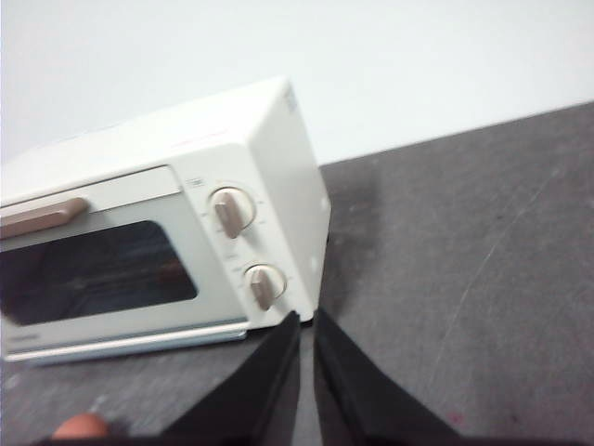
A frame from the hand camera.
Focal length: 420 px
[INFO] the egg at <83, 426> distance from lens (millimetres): 333
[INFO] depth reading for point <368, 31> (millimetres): 651
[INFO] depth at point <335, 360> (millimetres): 88
